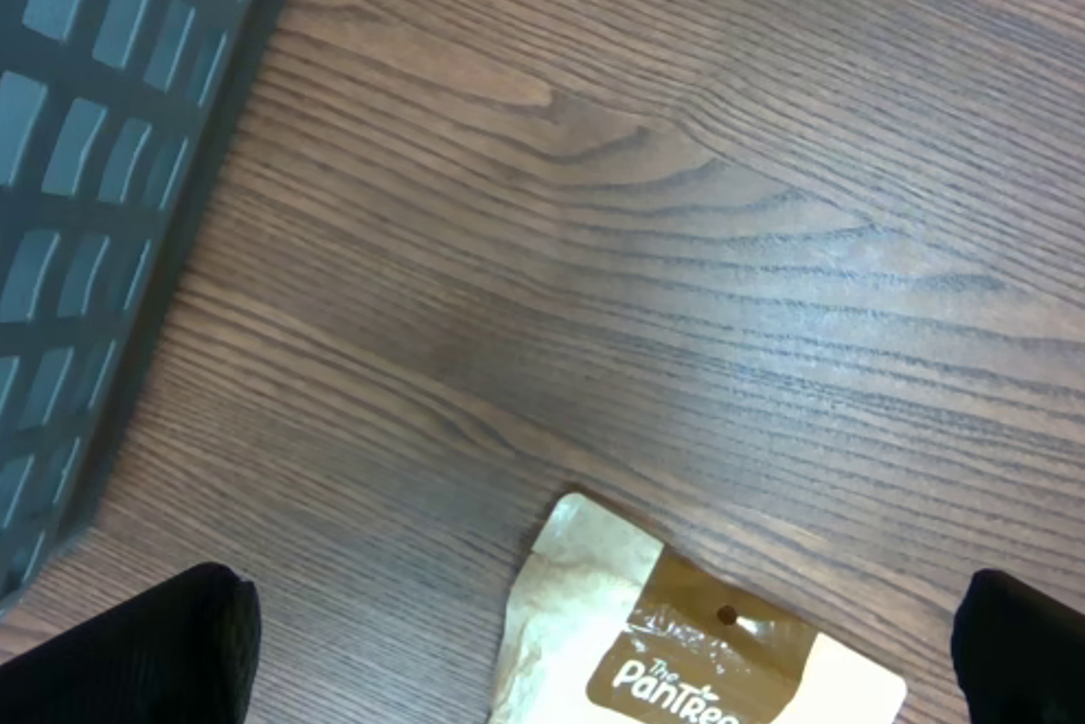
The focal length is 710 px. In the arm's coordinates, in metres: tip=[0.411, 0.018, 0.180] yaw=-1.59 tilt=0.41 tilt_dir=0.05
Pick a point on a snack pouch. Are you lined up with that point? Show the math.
Snack pouch: pixel (700, 665)
Where the gripper would land: (600, 420)
Gap right in the picture ≈ 0.039 m
Gap up in the picture ≈ -0.092 m
Picture right, in the arm's axes = (cos(yaw), sin(yaw)) = (cos(-1.59), sin(-1.59)) = (-0.019, -1.000)
Picture up, in the arm's axes = (-sin(yaw), cos(yaw)) = (1.000, -0.019)
Move = gap right × picture right + gap up × picture up = 0.039 × (-0.019, -1.000) + (-0.092) × (1.000, -0.019) = (-0.093, -0.037) m
New position = tip + move = (0.411, 0.018) + (-0.093, -0.037) = (0.318, -0.019) m
Length of the move = √((-0.093)² + (-0.037)²) = 0.100 m
Lined up (within 0.02 m)? 0.100 ≥ 0.02, so no
